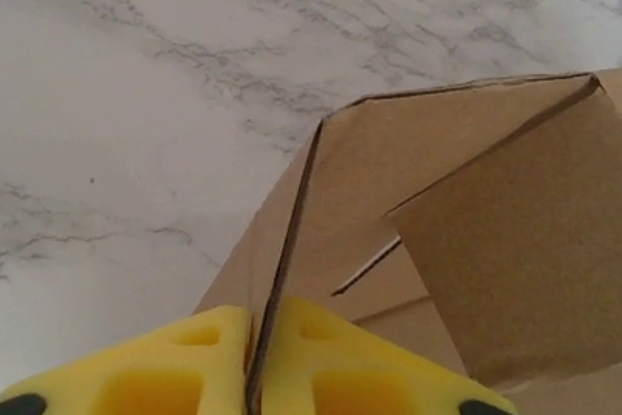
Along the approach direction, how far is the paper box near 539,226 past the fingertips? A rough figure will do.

around 3 centimeters

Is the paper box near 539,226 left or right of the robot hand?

right

